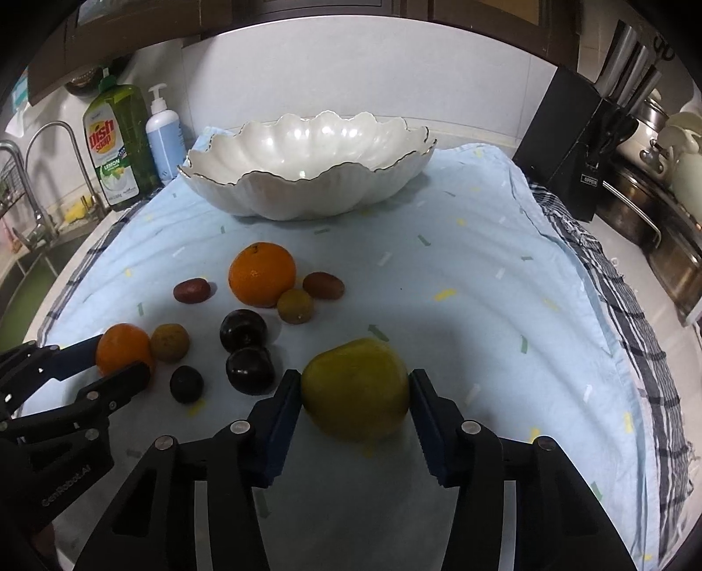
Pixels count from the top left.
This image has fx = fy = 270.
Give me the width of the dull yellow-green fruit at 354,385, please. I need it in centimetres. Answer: 4cm
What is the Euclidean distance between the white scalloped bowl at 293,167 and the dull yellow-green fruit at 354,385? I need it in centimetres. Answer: 32cm
